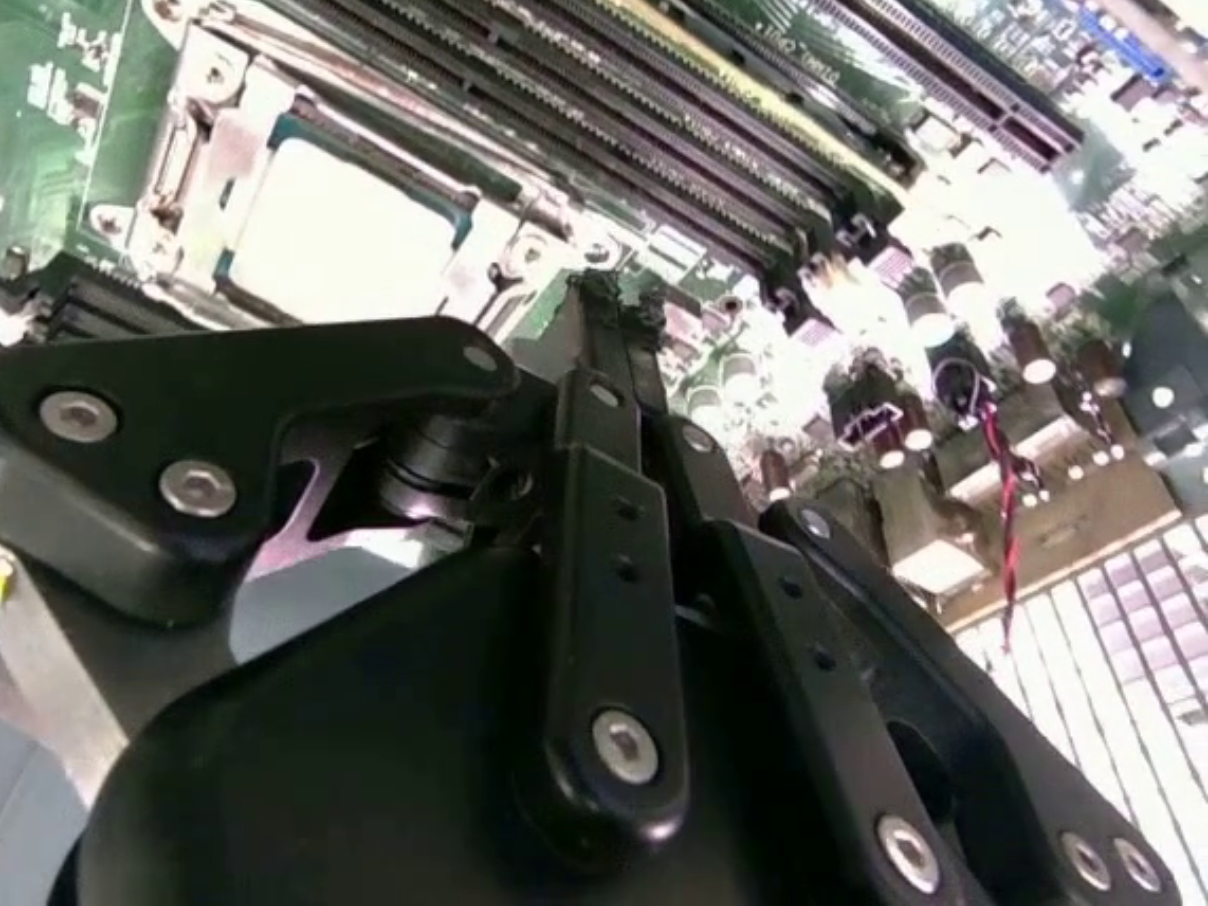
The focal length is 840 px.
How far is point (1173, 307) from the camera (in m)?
0.17
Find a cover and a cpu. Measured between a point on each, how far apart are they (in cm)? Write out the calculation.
Cover: at (204, 155), depth ≈ 16.7 cm
Cpu: at (343, 227), depth ≈ 17.2 cm
Offset across the image ≈ 3.0 cm
Depth offset = 17.2 - 16.7 = 0.5 cm
Straight-line distance = sqrt(offset across the image^2 + depth offset^2) = sqrt(3.0^2 + 0.5^2) = 3.0 cm
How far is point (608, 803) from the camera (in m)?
0.06
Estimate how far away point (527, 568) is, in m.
0.09
